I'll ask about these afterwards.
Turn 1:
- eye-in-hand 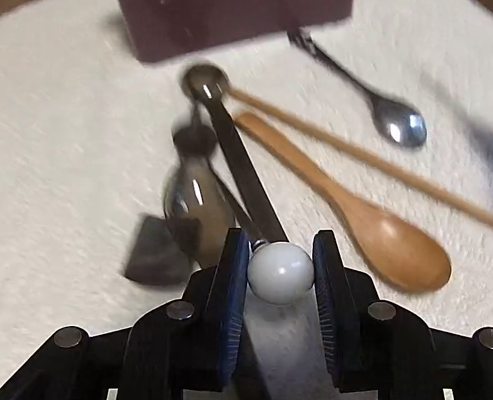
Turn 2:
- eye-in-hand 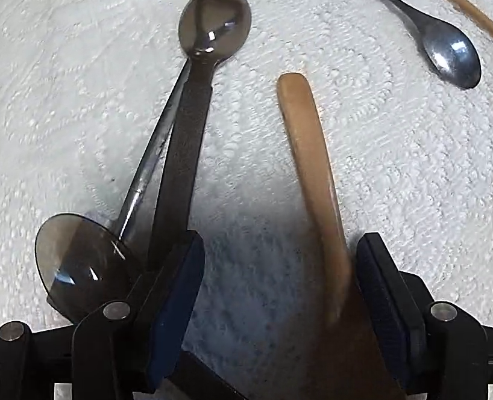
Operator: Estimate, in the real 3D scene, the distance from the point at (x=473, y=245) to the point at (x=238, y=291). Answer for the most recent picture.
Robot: around 3.5 inches
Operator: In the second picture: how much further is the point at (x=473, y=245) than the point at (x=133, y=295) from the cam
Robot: around 1.3 inches
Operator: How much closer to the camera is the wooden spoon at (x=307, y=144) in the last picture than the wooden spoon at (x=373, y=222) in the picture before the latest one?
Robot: 1.1 inches
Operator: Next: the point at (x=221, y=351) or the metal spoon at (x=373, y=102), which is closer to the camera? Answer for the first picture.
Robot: the point at (x=221, y=351)
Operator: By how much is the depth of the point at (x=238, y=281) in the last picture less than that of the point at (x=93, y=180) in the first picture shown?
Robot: 2.9 inches
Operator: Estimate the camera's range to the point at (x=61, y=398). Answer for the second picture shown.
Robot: around 4.6 inches
